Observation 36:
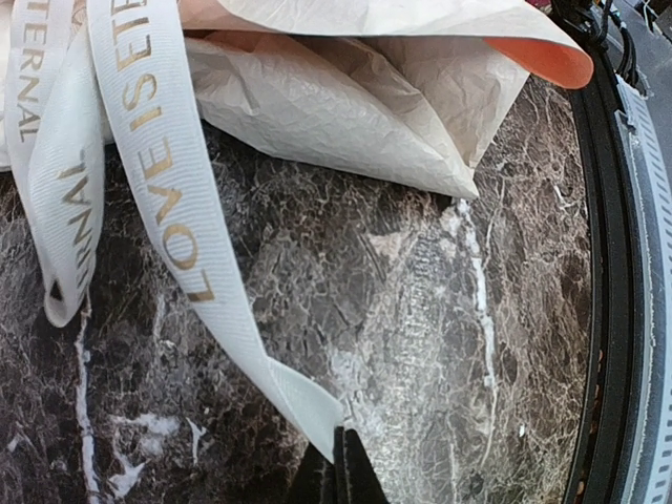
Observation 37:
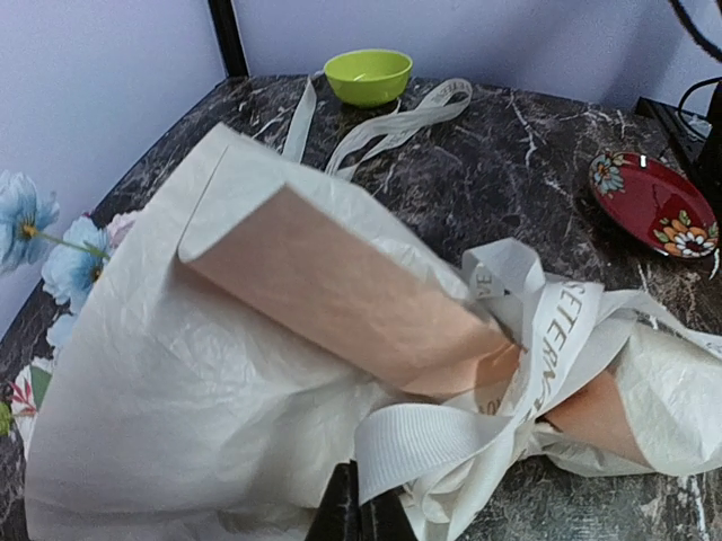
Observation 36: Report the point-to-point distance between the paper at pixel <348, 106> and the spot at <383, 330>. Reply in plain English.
Straight line: 8 centimeters.
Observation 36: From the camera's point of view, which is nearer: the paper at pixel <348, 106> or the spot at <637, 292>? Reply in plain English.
The paper at pixel <348, 106>, it seems.
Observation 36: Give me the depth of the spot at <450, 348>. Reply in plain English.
14 centimeters or so.
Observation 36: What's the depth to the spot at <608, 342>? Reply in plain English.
The camera is 16 centimeters from the spot at <608, 342>.
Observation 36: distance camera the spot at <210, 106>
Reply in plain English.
Its depth is about 12 centimeters.
